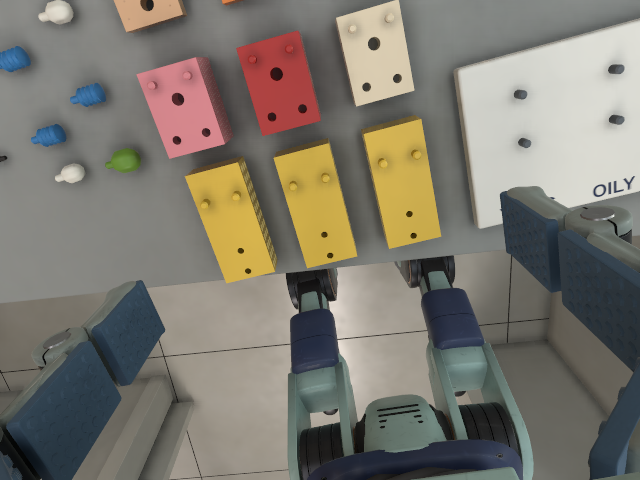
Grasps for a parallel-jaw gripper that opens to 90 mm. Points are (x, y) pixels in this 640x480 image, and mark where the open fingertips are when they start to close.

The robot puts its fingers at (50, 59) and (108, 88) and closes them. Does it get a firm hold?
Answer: No

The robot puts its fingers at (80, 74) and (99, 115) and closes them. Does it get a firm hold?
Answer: Yes

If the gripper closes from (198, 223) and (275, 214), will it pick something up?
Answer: Yes

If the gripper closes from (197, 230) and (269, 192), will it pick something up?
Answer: Yes

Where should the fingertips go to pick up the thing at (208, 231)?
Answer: [[202, 227], [271, 209]]

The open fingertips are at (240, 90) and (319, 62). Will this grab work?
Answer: Yes

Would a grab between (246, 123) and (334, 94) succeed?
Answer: Yes

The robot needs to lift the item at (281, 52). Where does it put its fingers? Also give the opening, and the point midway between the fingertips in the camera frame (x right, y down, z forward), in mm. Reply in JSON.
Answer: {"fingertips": [[242, 94], [322, 72]], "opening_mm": 77, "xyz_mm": [-35, -144, 406]}

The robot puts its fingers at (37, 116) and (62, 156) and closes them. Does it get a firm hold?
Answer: Yes

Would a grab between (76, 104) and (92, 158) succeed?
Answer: No

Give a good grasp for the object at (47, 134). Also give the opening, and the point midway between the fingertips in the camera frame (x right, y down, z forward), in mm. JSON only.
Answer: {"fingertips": [[41, 115], [60, 154]], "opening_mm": 39, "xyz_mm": [-265, -103, 435]}

